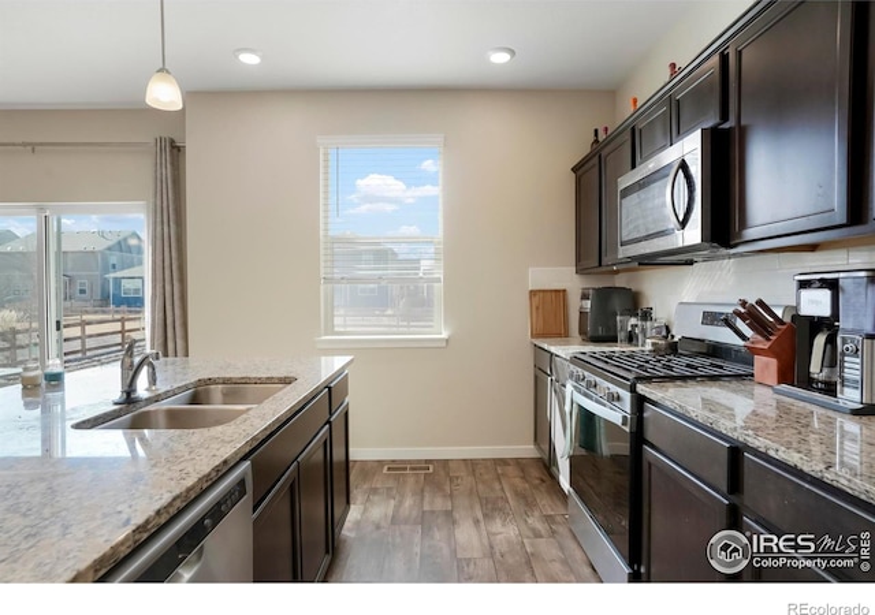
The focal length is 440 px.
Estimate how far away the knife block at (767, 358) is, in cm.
151.6
